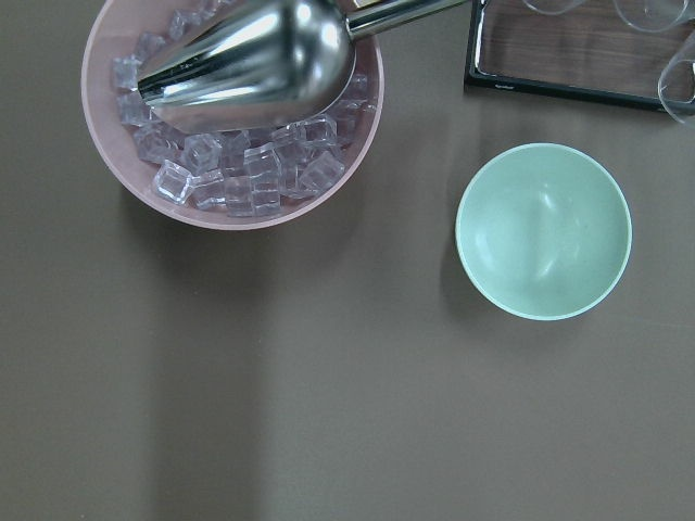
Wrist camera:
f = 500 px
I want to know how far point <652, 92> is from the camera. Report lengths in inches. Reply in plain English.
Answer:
From where the picture was taken, point <652, 92> is about 17.4 in away.
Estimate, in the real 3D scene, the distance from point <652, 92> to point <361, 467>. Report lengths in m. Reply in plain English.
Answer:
In the real scene, point <652, 92> and point <361, 467> are separated by 0.413 m, point to point.
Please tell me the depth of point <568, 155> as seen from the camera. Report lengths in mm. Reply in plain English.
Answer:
Point <568, 155> lies at roughly 392 mm from the camera.
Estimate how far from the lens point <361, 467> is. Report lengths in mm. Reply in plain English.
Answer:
Point <361, 467> is at a depth of 419 mm.
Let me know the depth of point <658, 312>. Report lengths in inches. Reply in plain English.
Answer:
Point <658, 312> has a depth from the camera of 17.3 in.
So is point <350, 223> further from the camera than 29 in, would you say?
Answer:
No.
